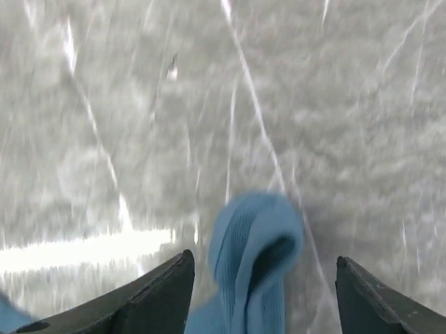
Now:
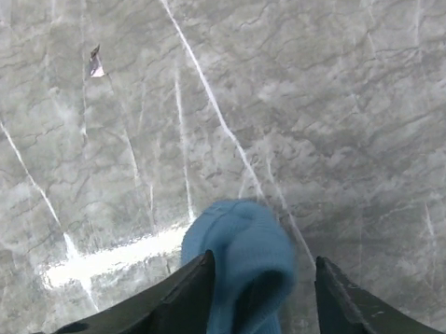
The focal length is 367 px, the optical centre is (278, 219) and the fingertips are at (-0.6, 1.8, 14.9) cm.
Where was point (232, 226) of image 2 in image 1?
[257, 207]
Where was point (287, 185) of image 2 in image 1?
[305, 188]
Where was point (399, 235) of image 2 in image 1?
[382, 241]
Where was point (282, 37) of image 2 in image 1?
[317, 78]
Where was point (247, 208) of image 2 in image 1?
[271, 196]
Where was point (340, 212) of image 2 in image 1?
[341, 216]
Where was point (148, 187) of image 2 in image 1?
[196, 170]
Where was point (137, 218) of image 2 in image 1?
[183, 193]
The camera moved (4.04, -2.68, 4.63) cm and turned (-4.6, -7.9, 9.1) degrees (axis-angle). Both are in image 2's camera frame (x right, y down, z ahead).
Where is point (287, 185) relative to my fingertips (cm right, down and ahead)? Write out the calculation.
Match in image 1: (305, 188)
Lens distortion: small
Without the rotation = (305, 188) rotated by (4.6, 7.9, -9.1) degrees = (349, 149)
Parallax in x = 349 - 287 = 62 px
Pixels from centre = 349 - 278 = 71 px
Depth = (focal length × move right - pixels from centre × move ahead) / parallax = (367 × 4.04 - 71 × 4.63) / 62 = (1482.68 - 328.73) / 62 = 1153.95 / 62 = 18.6 cm
Right of the camera = (x - centre x) × depth / focal length = (287 - 278) × 18.6 / 367 = 0.5 cm
Down from the camera = (y - centre y) × depth / focal length = (185 - 219) × 18.6 / 367 = -1.7 cm
Offset = (right, down, depth) - fingertips = (0.5, -1.7, 18.6) - (-0.6, 1.8, 14.9) = (1.1, -3.5, 3.7) cm
Would the fingertips close on that exact spot? no
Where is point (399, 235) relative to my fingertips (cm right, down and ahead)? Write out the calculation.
Match in image 1: (382, 241)
Lens distortion: small
Without the rotation = (382, 241) rotated by (4.6, 7.9, -9.1) degrees = (439, 190)
Parallax in y = 190 - 235 = -45 px
Pixels from centre = 190 - 219 = -29 px
Depth = (focal length × move down - pixels from centre × move ahead) / parallax = (367 × (-2.68) - (-29) × 4.63) / (-45) = (-983.56 - (-134.27)) / (-45) = -849.29 / (-45) = 18.9 cm
Right of the camera = (x - centre x) × depth / focal length = (399 - 278) × 18.9 / 367 = 6.2 cm
Down from the camera = (y - centre y) × depth / focal length = (235 - 219) × 18.9 / 367 = 0.8 cm
Offset = (right, down, depth) - fingertips = (6.2, 0.8, 18.9) - (-0.6, 1.8, 14.9) = (6.8, -1.0, 4.0) cm
Would the fingertips close on that exact spot? no
